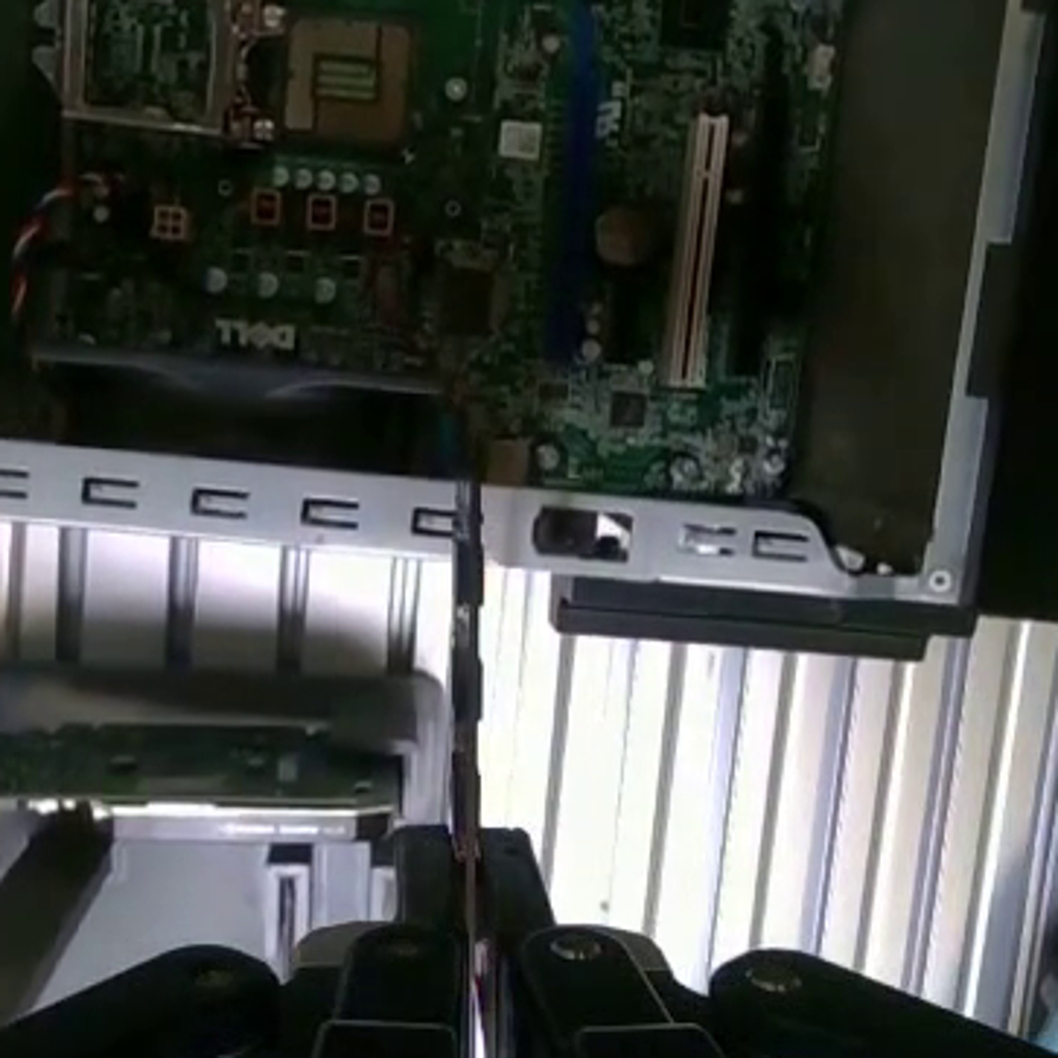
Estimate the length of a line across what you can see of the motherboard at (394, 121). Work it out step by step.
True size: about 24.5 cm
Opposite edges: (58, 98), (826, 152)
Size in the image = sqrt((826 - 58)^2 + (152 - 98)^2) = 770 px
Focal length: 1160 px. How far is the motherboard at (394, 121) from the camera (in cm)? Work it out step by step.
Depth = focal length * true size / size in the image = 1160 * 24.5 / 770 = 36.9 cm
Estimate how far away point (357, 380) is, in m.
0.241
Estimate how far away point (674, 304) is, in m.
0.374
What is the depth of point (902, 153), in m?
0.293
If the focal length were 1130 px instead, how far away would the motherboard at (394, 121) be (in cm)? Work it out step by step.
Depth = focal length * true size / size in the image = 1130 * 24.5 / 770 = 36.0 cm
